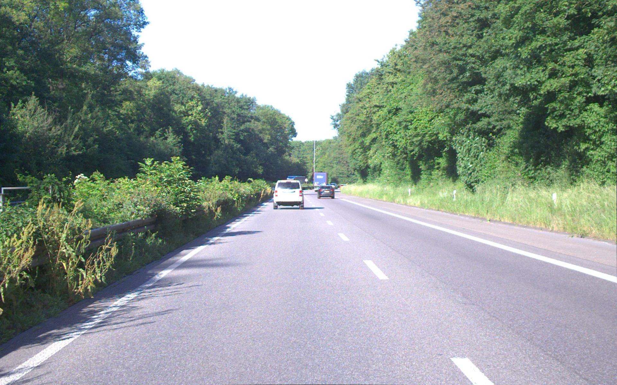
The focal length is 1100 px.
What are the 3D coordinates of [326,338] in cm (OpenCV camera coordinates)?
(21, 151, 1115)

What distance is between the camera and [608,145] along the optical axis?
41871 millimetres

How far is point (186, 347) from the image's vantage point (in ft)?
34.2

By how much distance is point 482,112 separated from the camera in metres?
63.5

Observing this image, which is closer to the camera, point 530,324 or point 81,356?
point 81,356

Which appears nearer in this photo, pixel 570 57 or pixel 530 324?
pixel 530 324

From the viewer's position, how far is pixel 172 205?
2518 cm

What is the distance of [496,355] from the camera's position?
1012 cm

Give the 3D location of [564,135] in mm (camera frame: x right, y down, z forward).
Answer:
(11921, -2439, 50844)

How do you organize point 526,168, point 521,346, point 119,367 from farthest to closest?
point 526,168 → point 521,346 → point 119,367

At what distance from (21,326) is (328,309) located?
13.5 feet

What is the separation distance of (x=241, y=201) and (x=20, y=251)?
38.6 m

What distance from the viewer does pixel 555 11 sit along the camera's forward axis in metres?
41.9

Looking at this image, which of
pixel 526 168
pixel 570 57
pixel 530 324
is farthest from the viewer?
pixel 526 168

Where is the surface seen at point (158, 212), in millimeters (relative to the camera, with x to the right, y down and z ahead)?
(-3202, 527, 23888)

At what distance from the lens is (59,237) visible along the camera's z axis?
13.6 meters

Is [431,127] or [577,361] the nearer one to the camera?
[577,361]

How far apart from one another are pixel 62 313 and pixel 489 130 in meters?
53.5

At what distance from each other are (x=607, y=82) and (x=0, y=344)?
3031cm

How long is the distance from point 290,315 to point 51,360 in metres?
4.11

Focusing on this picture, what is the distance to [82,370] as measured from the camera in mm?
9106

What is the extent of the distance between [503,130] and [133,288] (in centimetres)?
5303

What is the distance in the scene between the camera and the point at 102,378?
881 cm
